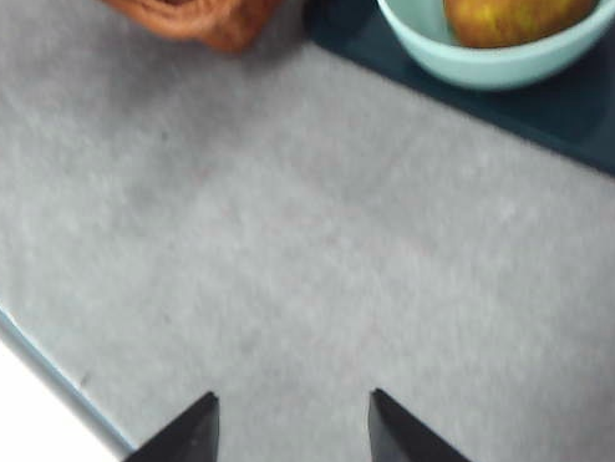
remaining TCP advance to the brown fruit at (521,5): 18.7 centimeters
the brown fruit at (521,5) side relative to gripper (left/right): Right
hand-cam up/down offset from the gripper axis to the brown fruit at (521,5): Up: 9.4 centimeters
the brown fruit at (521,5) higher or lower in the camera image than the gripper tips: Higher
